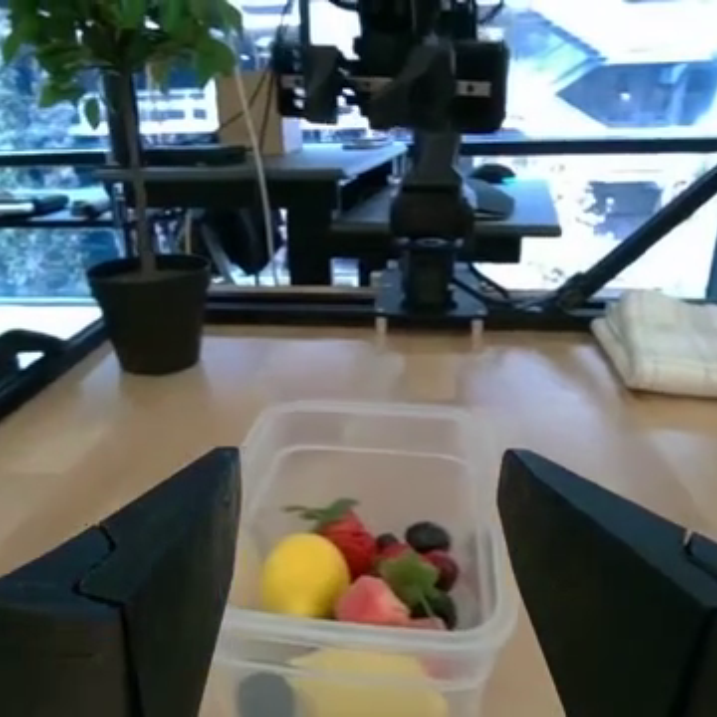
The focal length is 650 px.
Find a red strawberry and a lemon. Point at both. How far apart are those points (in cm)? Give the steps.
Red strawberry: pixel (451, 574), depth: about 29.7 cm
Lemon: pixel (303, 568), depth: about 29.6 cm
Difference across the image: about 6.8 cm
Depth difference = 29.7 - 29.6 = 0.1 cm
Distance = sqrt(difference across the image^2 + depth difference^2) = sqrt(6.8^2 + 0.1^2) = 6.8 cm
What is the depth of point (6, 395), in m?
0.54
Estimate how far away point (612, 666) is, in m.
0.07
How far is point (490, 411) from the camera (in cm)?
52.8
